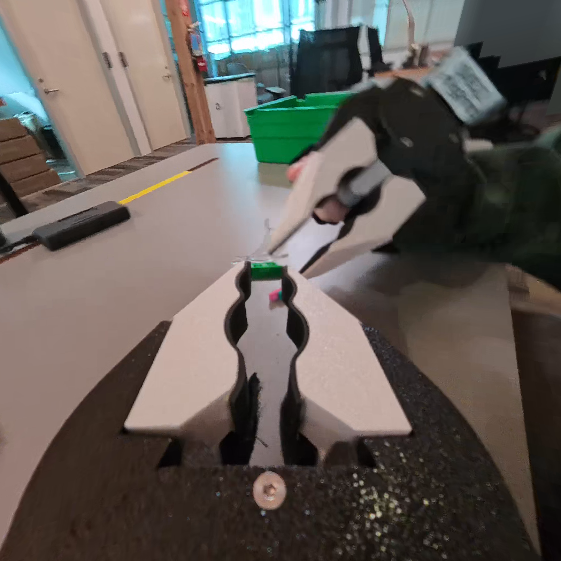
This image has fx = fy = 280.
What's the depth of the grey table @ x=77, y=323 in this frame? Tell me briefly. The grey table @ x=77, y=323 sits about 25.8 cm away.
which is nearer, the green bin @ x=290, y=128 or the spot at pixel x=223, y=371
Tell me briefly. The spot at pixel x=223, y=371 is nearer the lens.
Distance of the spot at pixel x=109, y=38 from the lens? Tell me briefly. Close to 355.9 cm.
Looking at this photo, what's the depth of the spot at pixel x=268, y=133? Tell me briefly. I'd estimate 60.4 cm.
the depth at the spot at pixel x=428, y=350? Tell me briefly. I'd say 20.5 cm.
